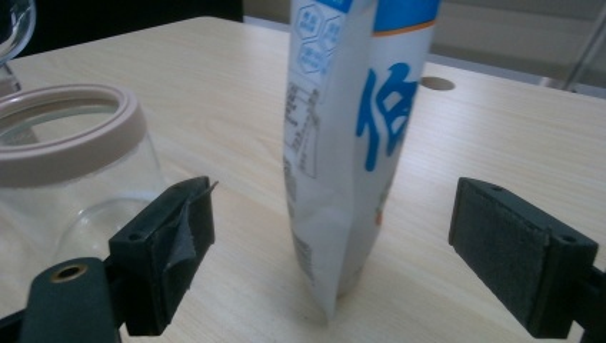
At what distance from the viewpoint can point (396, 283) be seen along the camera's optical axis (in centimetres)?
18.7

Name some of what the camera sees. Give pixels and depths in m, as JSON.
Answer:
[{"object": "pouch", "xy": [353, 135], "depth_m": 0.110}, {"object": "jar", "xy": [67, 165], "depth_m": 0.133}]

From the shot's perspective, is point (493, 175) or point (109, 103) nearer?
point (109, 103)

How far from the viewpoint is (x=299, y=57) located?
122 millimetres

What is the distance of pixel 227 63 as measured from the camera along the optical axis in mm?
460

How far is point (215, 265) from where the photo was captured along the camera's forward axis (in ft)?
0.64

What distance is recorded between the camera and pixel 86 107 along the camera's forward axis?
178 millimetres

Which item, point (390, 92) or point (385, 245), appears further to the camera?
point (385, 245)

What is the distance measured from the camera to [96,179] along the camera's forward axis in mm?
148

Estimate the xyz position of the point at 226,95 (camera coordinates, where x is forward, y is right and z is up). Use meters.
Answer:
(0.382, -0.093, 0.096)

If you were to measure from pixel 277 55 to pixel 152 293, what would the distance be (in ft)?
1.55

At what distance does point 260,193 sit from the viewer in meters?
0.24

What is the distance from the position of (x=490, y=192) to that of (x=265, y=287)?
0.14 m

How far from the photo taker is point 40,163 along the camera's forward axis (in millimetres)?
128

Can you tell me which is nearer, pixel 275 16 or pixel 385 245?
pixel 385 245

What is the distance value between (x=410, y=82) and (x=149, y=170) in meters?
0.15

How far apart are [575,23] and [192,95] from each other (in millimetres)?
1465

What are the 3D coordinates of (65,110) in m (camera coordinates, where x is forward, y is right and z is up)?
(0.177, -0.136, 0.036)
